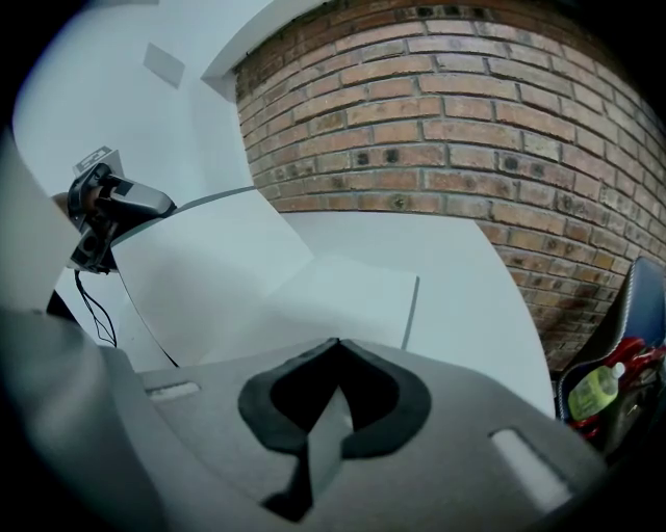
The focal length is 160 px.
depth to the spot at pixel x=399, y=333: 11.9 cm
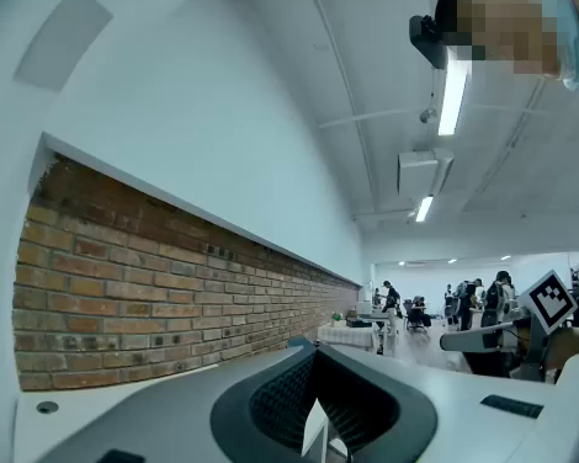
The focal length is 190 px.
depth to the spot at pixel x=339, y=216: 290.8 cm
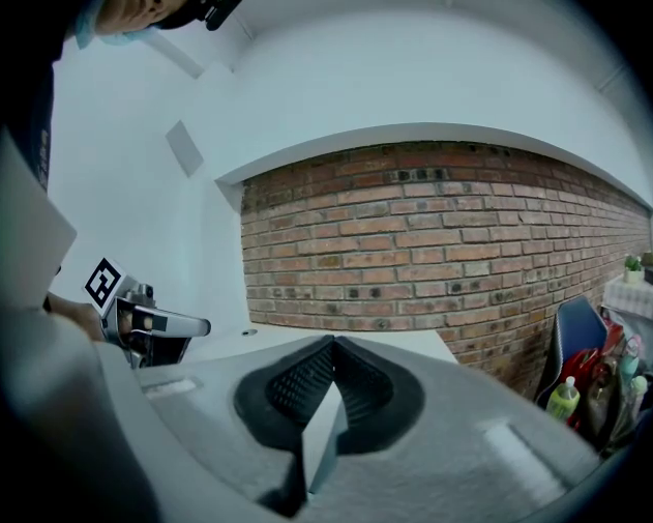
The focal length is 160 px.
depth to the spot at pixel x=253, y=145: 50.3 cm
